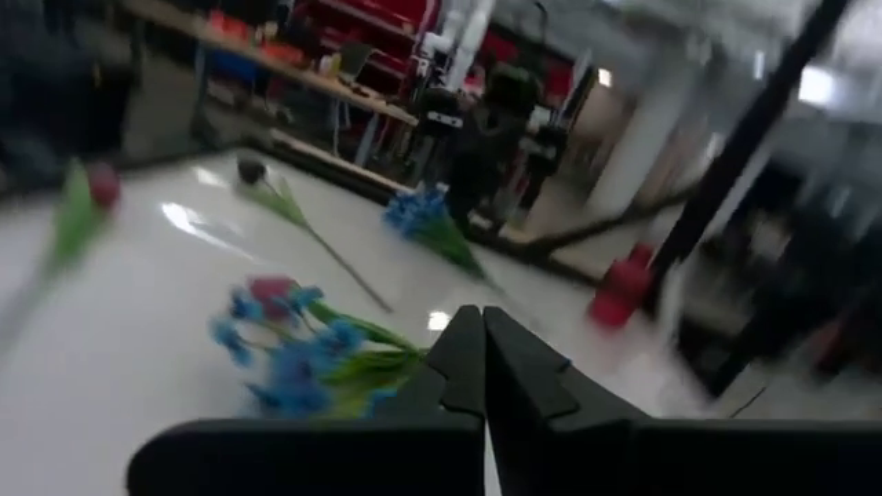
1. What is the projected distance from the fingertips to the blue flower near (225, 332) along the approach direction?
Approximately 6.1 in.
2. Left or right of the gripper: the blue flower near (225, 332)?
Left.
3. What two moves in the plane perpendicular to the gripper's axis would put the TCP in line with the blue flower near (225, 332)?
Left by 6.0 in, down by 3.6 in.
